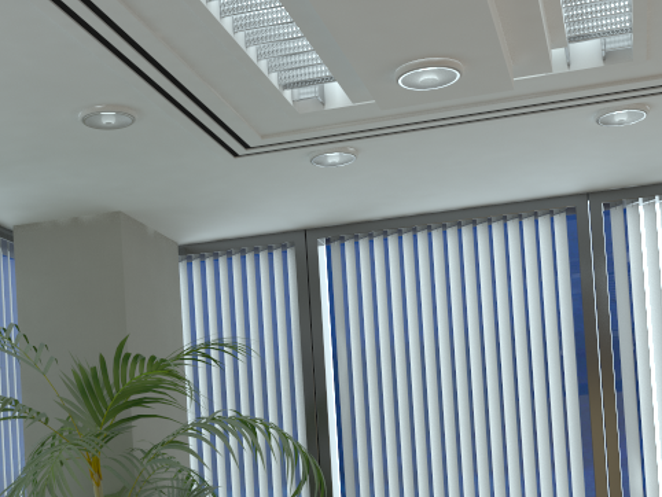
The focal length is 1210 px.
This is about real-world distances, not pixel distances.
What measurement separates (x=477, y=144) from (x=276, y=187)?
1.01 meters

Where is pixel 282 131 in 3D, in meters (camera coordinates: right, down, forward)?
(-0.20, -0.47, 5.16)

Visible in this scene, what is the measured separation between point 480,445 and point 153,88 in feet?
9.49

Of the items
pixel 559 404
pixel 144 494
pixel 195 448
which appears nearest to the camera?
pixel 144 494

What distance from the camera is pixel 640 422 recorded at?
6325mm

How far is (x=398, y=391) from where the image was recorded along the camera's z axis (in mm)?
6639

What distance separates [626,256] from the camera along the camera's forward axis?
21.4ft

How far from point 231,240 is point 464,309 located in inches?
53.6

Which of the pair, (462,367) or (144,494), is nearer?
(144,494)

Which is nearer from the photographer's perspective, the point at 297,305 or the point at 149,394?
the point at 149,394

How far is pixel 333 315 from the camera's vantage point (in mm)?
6849

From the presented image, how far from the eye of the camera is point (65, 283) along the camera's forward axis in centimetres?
618

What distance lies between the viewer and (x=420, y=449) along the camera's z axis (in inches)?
257

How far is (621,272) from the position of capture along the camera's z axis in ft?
21.2

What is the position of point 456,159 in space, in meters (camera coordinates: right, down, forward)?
(0.57, -0.39, 5.75)

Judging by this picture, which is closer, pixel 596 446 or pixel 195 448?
pixel 596 446

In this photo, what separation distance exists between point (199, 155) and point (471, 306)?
1937 mm

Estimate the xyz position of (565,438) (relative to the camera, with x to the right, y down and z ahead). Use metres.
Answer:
(1.23, 0.99, 6.33)

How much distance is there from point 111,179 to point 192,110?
0.99 meters

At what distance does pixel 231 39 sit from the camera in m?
4.18

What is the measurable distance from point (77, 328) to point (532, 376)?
94.8 inches

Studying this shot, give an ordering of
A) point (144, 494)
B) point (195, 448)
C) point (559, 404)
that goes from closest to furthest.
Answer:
point (144, 494), point (559, 404), point (195, 448)

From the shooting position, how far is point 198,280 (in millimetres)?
7026
